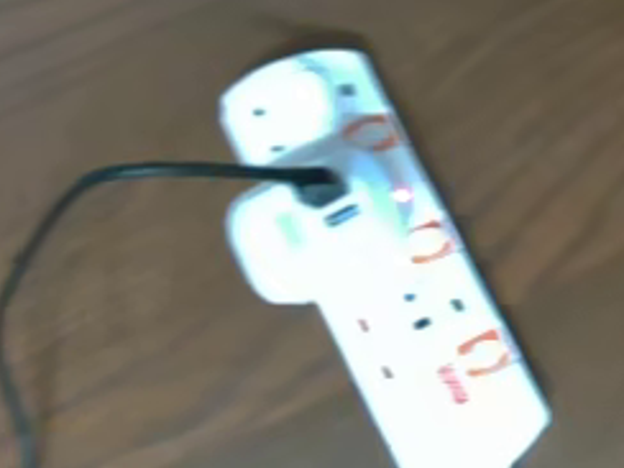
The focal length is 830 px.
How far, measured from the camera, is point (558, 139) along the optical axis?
37.9cm

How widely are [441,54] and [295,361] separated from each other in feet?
0.53

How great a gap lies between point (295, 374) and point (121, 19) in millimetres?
197

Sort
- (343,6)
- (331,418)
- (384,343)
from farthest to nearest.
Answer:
(343,6) → (331,418) → (384,343)

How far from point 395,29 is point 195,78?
0.10 metres

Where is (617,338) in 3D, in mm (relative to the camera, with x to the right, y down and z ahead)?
(138, 48, 358)

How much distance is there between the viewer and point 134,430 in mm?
408

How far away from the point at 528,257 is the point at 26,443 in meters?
0.25

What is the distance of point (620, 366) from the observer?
35.6cm

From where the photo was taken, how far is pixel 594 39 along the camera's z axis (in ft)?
1.25

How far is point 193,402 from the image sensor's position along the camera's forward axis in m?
0.40

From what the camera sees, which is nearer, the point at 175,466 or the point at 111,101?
the point at 175,466

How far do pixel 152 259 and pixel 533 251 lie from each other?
18.0 centimetres

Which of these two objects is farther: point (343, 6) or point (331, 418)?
point (343, 6)

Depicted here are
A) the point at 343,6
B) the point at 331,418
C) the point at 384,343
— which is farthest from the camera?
the point at 343,6

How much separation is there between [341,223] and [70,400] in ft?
0.55

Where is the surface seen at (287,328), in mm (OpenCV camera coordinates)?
(-9, 44, 397)

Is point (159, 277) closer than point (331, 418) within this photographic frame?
No

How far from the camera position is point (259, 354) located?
0.40m

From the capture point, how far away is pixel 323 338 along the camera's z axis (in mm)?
392

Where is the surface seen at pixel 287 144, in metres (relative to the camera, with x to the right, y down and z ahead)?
(-0.009, -0.039, 0.378)

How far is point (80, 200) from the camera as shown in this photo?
43.2cm

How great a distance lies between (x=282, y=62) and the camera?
0.39 m
